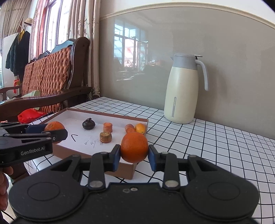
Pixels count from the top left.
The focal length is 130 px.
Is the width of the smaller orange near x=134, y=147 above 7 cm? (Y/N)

N

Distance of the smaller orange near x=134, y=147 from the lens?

Somewhere near 12.7 cm.

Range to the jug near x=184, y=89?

Its depth is about 44.0 cm.

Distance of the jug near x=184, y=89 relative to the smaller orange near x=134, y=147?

38.6 cm or so.

